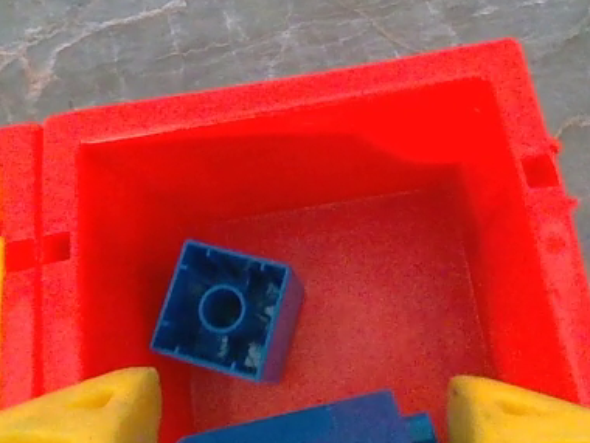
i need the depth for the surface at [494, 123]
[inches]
5.6 in

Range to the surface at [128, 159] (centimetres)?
15.6 cm

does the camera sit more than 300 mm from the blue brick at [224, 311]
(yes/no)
No

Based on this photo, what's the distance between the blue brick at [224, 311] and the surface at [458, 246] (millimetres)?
83 mm

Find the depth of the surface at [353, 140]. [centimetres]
16.4 cm

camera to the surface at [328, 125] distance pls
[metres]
0.153 m

